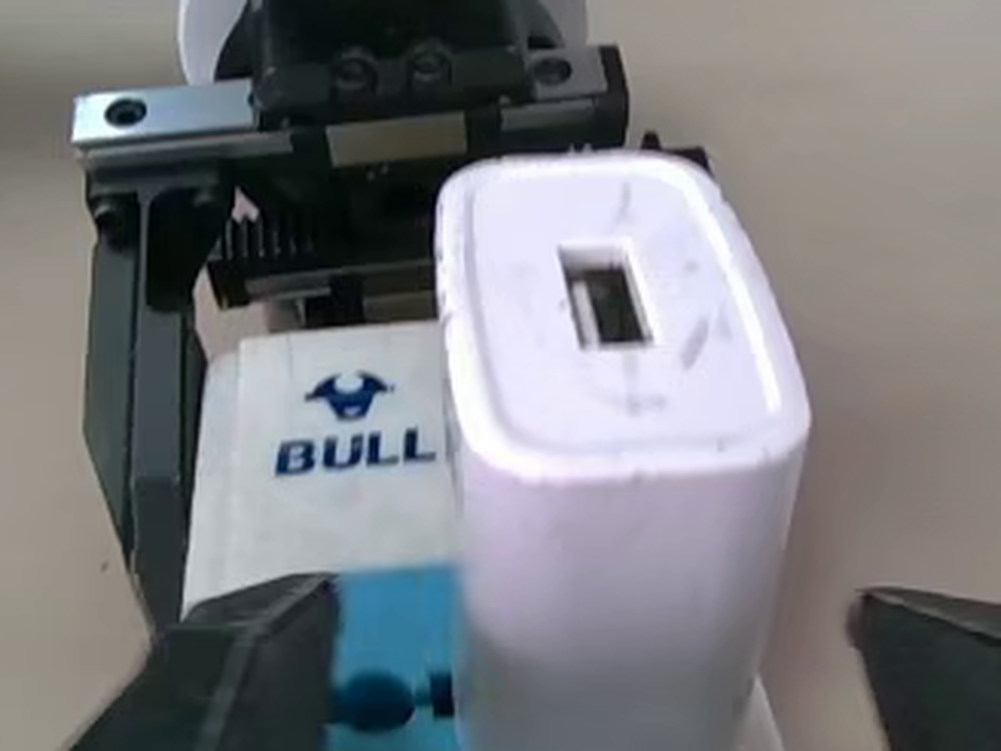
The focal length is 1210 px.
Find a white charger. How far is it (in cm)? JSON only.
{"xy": [630, 410], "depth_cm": 8.9}
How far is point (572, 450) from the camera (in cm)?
8.6
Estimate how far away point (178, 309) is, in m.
0.167
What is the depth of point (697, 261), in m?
0.103
